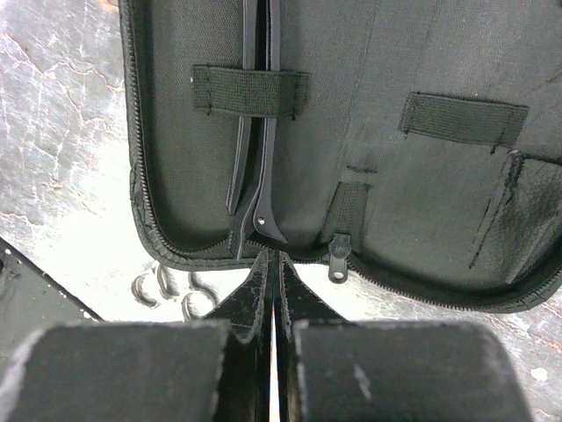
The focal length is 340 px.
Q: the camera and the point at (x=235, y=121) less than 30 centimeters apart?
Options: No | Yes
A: Yes
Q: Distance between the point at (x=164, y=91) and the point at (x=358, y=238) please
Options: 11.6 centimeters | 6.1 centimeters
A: 11.6 centimeters
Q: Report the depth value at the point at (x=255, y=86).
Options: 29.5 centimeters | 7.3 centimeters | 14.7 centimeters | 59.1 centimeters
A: 14.7 centimeters
